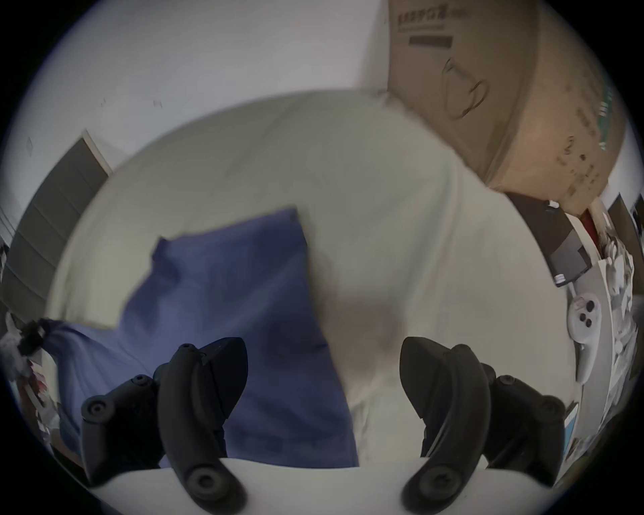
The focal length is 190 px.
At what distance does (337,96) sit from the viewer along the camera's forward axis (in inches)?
13.73

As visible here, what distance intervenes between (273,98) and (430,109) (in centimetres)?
40.6

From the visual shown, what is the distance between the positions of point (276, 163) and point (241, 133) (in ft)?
0.521

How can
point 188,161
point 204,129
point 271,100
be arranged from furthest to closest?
point 271,100
point 204,129
point 188,161

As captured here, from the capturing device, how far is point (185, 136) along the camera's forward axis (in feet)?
1.157

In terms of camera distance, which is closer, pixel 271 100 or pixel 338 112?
pixel 338 112

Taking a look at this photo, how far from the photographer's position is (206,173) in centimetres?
21.6

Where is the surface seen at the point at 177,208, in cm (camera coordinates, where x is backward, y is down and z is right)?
(-18.9, -6.2, -18.0)

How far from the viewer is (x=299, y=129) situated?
0.825 feet

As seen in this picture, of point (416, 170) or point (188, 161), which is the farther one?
point (188, 161)

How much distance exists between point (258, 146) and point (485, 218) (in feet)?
0.983

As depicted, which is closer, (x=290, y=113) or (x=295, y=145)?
(x=295, y=145)

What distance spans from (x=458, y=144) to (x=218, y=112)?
62.7 cm

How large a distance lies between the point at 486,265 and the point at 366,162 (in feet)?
0.524

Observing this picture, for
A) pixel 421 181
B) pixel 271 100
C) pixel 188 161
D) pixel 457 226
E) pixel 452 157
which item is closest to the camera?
pixel 457 226

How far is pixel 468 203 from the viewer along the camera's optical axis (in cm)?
15.5

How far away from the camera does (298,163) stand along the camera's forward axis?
7.84 inches

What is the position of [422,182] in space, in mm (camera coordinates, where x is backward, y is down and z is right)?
(-171, -79, 105)

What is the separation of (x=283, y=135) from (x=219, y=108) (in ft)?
1.583

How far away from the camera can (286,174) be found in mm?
191

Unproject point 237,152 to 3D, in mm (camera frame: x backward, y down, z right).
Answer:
(-235, -155, -124)

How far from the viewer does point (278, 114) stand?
0.304 metres

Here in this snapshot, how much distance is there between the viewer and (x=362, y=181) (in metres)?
0.176
